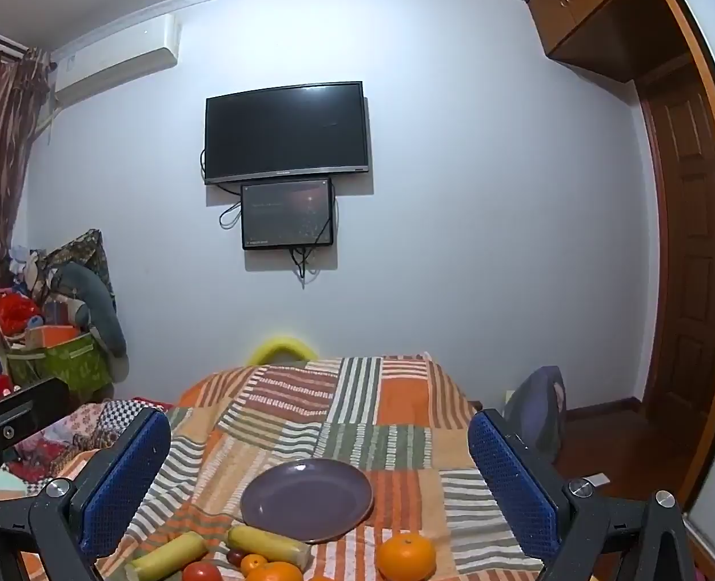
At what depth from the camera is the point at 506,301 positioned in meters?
1.572

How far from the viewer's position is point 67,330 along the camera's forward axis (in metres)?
1.230

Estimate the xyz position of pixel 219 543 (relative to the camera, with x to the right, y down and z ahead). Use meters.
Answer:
(-0.167, 0.319, 0.337)

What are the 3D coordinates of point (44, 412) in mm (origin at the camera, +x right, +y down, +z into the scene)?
(-119, 45, 90)

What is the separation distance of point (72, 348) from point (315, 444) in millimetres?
1375

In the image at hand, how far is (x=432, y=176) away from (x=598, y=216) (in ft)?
3.140

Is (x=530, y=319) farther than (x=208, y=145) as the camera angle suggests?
Yes

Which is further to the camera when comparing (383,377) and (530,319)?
(530,319)

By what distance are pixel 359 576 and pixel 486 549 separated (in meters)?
0.165

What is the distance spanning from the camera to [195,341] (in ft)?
5.080

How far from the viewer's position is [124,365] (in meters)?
1.547

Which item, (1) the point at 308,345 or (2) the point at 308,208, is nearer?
(2) the point at 308,208

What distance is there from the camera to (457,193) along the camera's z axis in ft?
4.973

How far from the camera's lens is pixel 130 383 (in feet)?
5.116

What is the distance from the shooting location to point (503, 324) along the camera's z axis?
1.581 metres

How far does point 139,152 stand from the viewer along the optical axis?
4.739 feet

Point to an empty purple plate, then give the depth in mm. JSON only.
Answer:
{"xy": [307, 501], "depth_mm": 440}

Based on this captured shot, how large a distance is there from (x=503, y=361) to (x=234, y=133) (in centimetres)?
163.3
